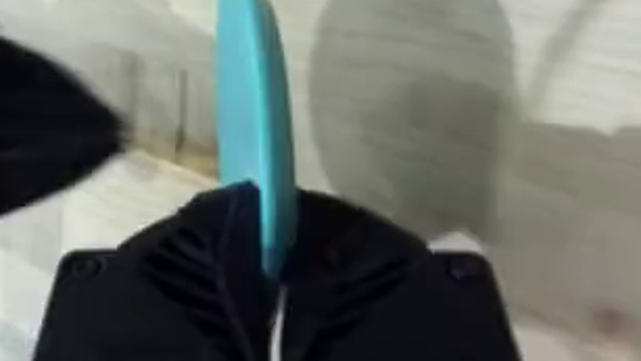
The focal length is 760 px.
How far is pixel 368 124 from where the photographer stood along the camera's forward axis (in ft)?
1.013

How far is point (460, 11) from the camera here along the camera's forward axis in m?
0.282

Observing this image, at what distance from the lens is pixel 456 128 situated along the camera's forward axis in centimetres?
29.2

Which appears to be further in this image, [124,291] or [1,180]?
[1,180]

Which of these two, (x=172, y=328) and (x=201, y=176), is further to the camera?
(x=201, y=176)

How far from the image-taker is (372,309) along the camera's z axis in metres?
0.140

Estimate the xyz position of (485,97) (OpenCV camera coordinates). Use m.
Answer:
(0.060, -0.031, 0.285)

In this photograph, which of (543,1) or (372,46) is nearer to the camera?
(543,1)

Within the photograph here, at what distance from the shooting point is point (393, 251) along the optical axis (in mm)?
157

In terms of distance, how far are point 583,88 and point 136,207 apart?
0.219m

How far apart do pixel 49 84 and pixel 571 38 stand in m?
0.181

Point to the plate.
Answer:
(257, 122)

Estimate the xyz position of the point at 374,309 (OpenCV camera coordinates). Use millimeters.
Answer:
(10, 23, 140)

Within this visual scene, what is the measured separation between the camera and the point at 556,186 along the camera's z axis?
11.00 inches

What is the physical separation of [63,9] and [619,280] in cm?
28.3

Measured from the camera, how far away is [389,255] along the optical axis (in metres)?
0.155

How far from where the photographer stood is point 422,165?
30.2 cm

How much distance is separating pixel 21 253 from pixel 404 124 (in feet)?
0.817
